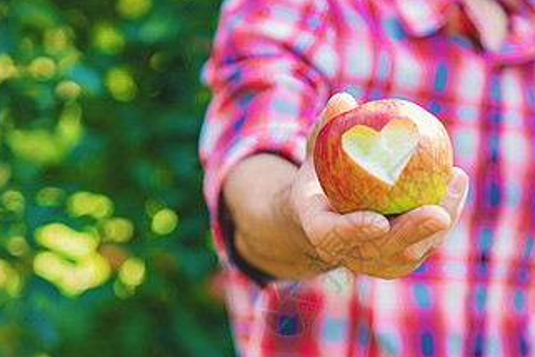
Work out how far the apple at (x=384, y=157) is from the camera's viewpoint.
About 74.0 centimeters from the camera.
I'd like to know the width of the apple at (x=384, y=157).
Around 7.8 centimeters across.
